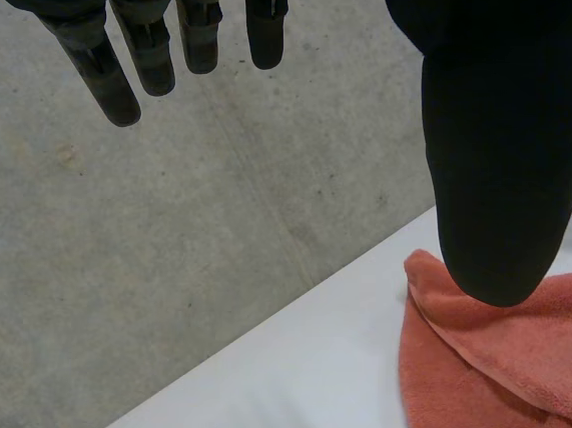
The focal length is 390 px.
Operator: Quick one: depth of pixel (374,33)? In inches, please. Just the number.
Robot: 30.3
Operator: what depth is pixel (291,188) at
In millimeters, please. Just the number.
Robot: 729
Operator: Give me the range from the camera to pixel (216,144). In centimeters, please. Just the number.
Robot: 67.6
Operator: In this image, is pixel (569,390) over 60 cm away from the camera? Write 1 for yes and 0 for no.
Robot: 0
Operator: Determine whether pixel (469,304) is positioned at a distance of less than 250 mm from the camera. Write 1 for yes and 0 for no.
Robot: 0
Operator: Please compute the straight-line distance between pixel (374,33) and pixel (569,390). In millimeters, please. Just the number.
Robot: 673
